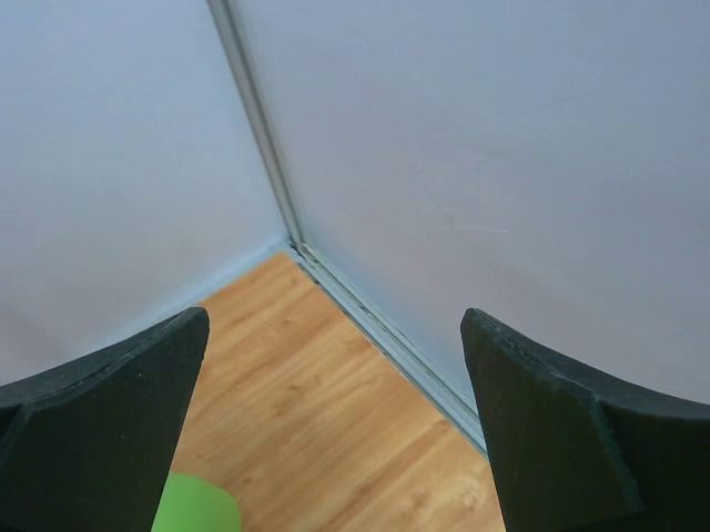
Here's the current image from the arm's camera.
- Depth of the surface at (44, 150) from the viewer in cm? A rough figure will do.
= 55
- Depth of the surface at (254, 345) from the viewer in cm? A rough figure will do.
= 72
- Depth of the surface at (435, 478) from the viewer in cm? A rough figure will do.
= 55
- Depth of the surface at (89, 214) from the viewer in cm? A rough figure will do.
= 63
